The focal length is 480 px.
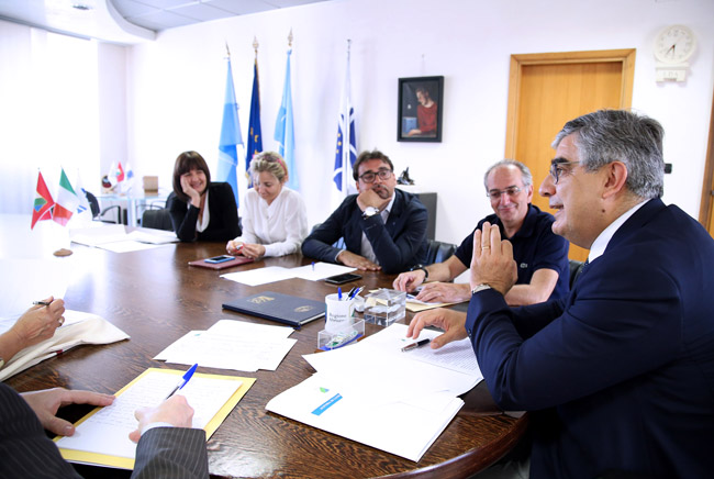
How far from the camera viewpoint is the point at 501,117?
4.22 metres

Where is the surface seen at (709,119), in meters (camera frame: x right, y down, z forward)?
(2.55, -0.87, 3.47)

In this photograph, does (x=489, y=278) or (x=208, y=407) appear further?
(x=489, y=278)

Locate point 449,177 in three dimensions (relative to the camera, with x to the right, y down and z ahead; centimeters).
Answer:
(87, -58, 452)

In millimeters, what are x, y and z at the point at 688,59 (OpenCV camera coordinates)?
(2392, -1297, 3471)

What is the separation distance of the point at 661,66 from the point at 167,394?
400 cm

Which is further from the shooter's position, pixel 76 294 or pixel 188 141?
pixel 188 141

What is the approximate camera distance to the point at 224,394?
40.4 inches

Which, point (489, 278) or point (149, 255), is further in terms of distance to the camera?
point (149, 255)

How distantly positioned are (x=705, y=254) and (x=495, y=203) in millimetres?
1251

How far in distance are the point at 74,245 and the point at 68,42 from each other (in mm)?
5019

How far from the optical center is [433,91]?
450 centimetres

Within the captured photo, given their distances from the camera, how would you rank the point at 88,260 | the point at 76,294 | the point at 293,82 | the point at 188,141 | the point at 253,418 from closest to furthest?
the point at 253,418 < the point at 76,294 < the point at 88,260 < the point at 293,82 < the point at 188,141

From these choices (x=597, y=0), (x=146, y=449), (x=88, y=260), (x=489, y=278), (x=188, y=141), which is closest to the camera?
(x=146, y=449)

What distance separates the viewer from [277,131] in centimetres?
538

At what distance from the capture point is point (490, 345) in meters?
1.03

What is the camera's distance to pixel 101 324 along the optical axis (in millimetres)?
1360

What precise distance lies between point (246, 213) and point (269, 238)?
0.27 meters

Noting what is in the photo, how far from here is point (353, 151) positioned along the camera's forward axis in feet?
16.3

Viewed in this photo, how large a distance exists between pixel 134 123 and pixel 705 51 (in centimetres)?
693

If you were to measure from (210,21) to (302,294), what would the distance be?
5.35 meters

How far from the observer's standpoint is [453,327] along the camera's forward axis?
1285mm

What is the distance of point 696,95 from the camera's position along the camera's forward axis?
11.5ft
